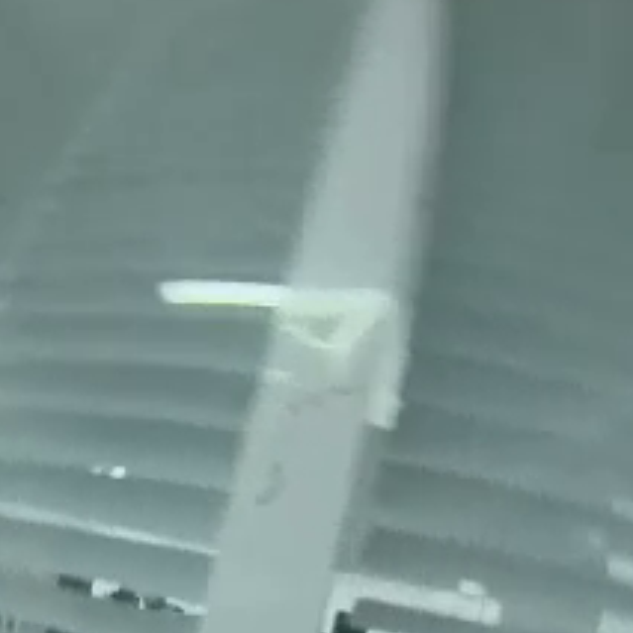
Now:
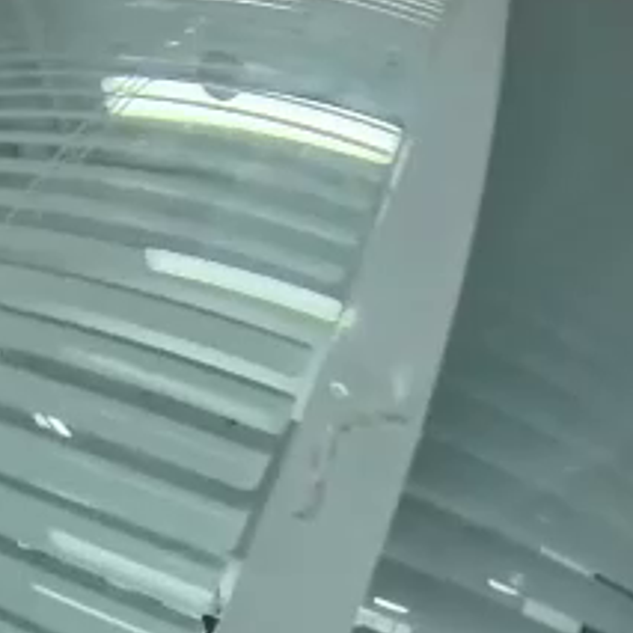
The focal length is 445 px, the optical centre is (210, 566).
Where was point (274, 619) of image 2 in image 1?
[255, 598]
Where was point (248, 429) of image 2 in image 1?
[226, 425]
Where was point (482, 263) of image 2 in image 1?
[446, 220]
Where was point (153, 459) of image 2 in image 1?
[144, 465]
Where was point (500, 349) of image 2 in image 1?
[473, 303]
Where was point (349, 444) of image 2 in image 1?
[311, 424]
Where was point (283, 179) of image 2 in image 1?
[238, 181]
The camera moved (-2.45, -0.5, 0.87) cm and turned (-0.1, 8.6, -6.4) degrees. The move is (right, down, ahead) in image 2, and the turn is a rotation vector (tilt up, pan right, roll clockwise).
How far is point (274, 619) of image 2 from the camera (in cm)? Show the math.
Same point in image 1: (255, 598)
Lens distortion: small
Corrected for the turn = (255, 598) rotated by (0.1, -8.6, 6.4) degrees = (184, 598)
Parallax in x = 184 - 274 = -90 px
Pixels from centre = 184 - 210 = -26 px
Depth = (focal length × move right - pixels from centre × move ahead) / parallax = (445 × (-2.45) - (-26) × 0.87) / (-90) = (-1090.25 - (-22.62)) / (-90) = -1067.63 / (-90) = 11.9 cm
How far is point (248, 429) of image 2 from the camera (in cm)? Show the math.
Same point in image 1: (226, 425)
Lens distortion: small
Corrected for the turn = (226, 425) rotated by (0.1, -8.6, 6.4) degrees = (175, 423)
Parallax in x = 175 - 248 = -73 px
Pixels from centre = 175 - 210 = -35 px
Depth = (focal length × move right - pixels from centre × move ahead) / parallax = (445 × (-2.45) - (-35) × 0.87) / (-73) = (-1090.25 - (-30.45)) / (-73) = -1059.8 / (-73) = 14.5 cm
